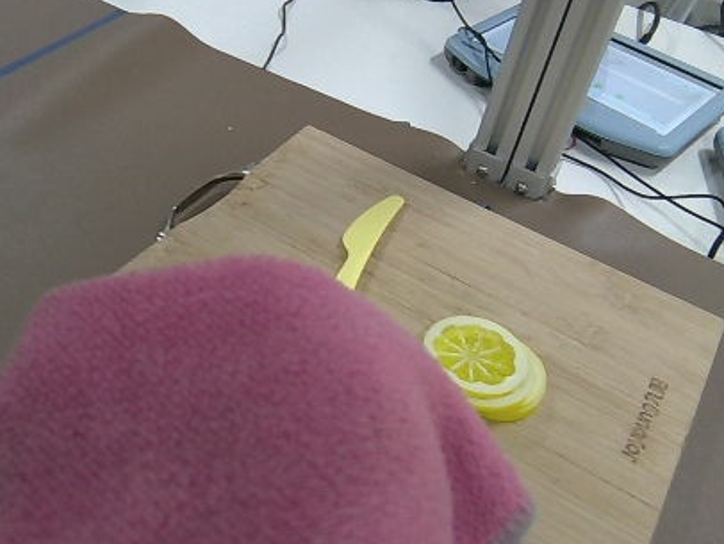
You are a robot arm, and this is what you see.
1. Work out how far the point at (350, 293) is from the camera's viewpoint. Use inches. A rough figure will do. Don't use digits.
six inches
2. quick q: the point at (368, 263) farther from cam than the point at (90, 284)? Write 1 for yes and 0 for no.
1
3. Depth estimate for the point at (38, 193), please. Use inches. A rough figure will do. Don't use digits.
twenty-two inches
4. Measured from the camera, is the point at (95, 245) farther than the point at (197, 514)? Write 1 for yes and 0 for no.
1
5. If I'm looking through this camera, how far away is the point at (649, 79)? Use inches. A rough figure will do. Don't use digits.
thirty-nine inches
